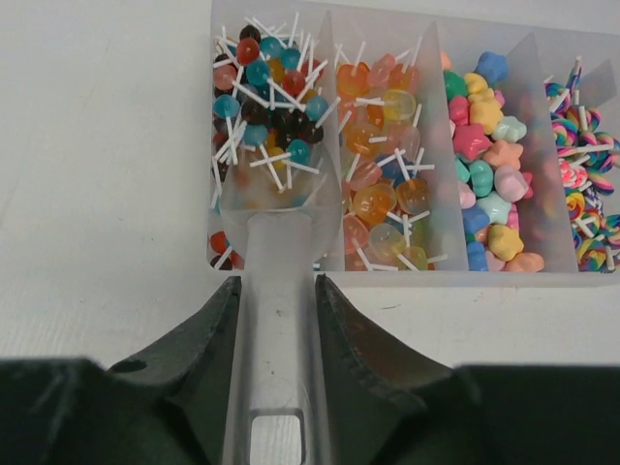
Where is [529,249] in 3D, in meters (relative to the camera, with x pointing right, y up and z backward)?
(0.143, -0.011, -0.282)

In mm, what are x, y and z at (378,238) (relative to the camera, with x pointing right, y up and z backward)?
(41, -4, -257)

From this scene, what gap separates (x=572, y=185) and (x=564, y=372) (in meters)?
0.283

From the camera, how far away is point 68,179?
0.846 feet

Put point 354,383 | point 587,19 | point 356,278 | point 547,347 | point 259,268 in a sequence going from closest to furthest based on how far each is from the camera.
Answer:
point 354,383
point 259,268
point 356,278
point 547,347
point 587,19

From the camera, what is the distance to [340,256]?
0.231 meters

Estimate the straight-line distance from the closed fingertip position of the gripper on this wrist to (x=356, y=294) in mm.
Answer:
137

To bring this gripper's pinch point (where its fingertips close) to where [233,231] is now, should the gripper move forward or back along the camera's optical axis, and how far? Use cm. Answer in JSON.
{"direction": "forward", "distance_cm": 2.3}

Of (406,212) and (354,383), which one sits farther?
(406,212)

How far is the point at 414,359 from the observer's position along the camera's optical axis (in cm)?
7.9

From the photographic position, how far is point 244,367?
0.375 feet

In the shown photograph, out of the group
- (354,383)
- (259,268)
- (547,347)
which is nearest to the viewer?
(354,383)

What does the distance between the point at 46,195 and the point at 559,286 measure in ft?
1.143

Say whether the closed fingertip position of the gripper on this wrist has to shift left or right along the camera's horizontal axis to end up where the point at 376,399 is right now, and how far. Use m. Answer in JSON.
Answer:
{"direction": "right", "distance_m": 0.018}

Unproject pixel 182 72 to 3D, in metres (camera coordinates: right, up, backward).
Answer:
(-0.091, 0.114, -0.293)

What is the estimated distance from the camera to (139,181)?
0.876ft

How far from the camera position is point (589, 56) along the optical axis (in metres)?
0.311

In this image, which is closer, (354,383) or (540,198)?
(354,383)

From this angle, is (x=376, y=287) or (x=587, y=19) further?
(x=587, y=19)

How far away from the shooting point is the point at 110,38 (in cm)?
28.8

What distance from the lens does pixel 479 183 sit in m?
0.277

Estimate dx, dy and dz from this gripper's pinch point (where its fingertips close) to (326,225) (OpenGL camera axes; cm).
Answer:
(1.8, 2.2, -2.8)

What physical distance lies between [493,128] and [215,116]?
0.181 meters

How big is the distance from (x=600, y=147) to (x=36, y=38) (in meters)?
0.384

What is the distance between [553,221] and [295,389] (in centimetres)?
22.9

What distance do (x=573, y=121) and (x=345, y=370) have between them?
12.17 inches

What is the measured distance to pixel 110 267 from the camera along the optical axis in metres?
0.250
